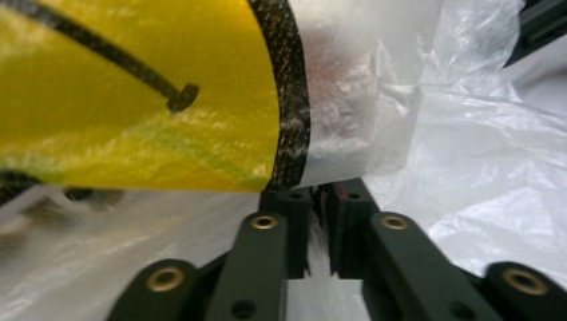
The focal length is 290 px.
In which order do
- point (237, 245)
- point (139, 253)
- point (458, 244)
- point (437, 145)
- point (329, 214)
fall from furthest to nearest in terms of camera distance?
point (437, 145) → point (458, 244) → point (139, 253) → point (329, 214) → point (237, 245)

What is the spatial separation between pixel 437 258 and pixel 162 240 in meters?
0.106

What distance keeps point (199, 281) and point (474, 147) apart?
188mm

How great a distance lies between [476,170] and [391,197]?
0.061m

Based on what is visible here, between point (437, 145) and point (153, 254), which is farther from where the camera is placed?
point (437, 145)

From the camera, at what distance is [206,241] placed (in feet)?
0.409

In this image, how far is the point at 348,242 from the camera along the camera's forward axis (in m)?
0.084

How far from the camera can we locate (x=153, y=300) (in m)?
0.053

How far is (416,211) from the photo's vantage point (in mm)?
160

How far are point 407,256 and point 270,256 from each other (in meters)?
0.029

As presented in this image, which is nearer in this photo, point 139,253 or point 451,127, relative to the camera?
point 139,253

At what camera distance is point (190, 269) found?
6.1cm

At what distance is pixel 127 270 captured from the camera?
111 millimetres

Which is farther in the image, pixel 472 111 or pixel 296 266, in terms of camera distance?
pixel 472 111

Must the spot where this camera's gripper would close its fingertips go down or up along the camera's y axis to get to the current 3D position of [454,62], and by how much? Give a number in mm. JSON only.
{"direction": "up", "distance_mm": 76}

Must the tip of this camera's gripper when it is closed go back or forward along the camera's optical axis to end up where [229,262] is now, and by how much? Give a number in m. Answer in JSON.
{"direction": "back", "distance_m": 0.052}

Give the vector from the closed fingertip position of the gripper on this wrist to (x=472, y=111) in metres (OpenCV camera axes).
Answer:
(0.117, -0.039, 0.081)

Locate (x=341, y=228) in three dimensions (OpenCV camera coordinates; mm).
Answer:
(17, 19, 83)

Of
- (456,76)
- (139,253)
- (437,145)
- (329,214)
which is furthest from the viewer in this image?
(456,76)

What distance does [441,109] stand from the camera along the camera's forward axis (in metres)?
0.193

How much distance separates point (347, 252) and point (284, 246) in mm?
27

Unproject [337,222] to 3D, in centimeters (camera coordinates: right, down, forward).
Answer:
(1.6, 1.8, 8.3)

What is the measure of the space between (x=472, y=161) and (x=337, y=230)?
14.0 cm

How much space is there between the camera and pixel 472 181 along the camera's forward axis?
171 mm

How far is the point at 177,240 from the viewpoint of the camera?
124 mm

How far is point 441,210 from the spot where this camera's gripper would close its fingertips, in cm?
9.6

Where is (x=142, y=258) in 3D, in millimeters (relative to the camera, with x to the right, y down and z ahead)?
(-56, 40, 116)
